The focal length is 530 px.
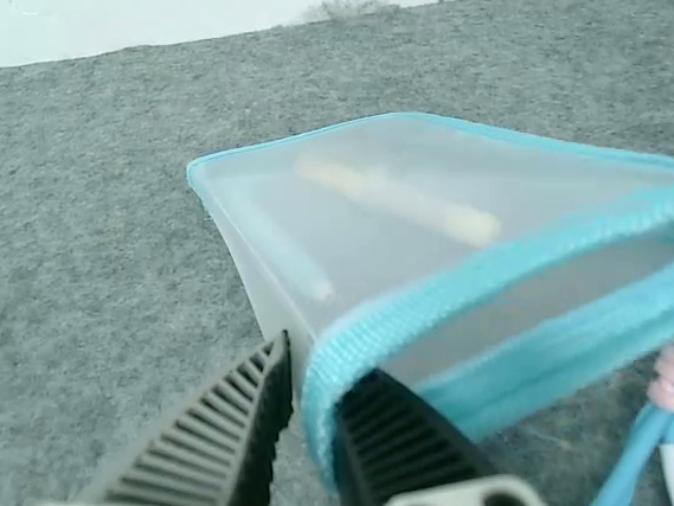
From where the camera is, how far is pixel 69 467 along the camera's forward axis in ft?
0.648

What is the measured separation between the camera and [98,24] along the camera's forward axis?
1.275 ft

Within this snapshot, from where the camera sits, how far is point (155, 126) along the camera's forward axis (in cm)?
33.4

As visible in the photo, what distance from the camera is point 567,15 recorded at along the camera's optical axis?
0.378 metres

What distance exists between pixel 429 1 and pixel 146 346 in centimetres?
32.9

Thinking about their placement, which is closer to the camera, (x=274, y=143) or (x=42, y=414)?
(x=42, y=414)

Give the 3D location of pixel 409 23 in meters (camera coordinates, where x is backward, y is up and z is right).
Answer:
(-0.392, 0.168, 0.053)

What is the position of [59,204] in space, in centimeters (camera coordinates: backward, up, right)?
(-29.5, 2.6, -15.0)

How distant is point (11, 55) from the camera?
15.53 inches

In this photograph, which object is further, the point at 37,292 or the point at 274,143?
the point at 274,143

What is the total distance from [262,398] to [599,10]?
39.7 cm

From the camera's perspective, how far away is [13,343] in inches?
9.32

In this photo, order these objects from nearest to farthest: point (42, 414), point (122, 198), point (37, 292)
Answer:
point (42, 414)
point (37, 292)
point (122, 198)

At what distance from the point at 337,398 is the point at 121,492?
0.127 ft

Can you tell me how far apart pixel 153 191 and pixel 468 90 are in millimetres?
196

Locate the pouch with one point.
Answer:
[443,245]

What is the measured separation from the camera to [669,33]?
0.350 metres

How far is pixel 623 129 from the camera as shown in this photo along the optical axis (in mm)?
292
